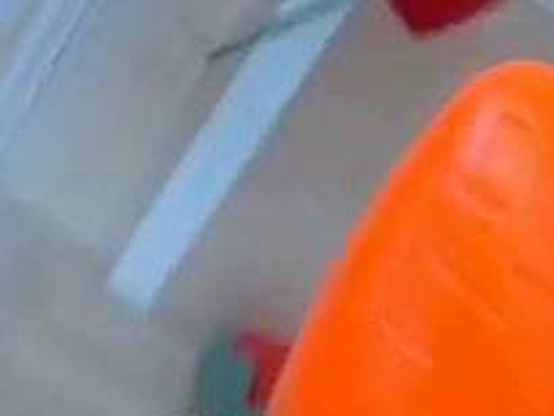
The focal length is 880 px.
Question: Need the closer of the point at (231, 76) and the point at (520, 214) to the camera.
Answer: the point at (520, 214)

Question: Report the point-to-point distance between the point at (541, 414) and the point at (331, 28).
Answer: approximately 11.4 centimetres

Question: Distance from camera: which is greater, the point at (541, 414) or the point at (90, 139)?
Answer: the point at (90, 139)

